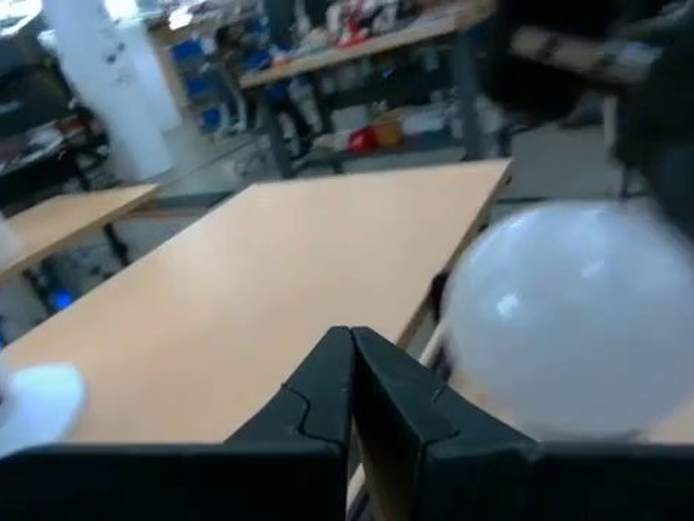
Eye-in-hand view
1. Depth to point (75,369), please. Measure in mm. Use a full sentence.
The z-distance from the camera to point (75,369) is 674 millimetres.
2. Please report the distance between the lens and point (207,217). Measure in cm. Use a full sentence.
Point (207,217) lies at roughly 118.2 centimetres from the camera.
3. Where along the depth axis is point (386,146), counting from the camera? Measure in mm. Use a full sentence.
Looking through the camera, point (386,146) is about 2573 millimetres away.
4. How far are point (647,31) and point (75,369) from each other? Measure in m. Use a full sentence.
distance from point (647,31) to point (75,369) is roughly 0.761 metres
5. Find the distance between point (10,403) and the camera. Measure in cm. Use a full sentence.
The distance between the lens and point (10,403) is 57.8 centimetres.
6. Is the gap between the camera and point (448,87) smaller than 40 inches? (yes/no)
No
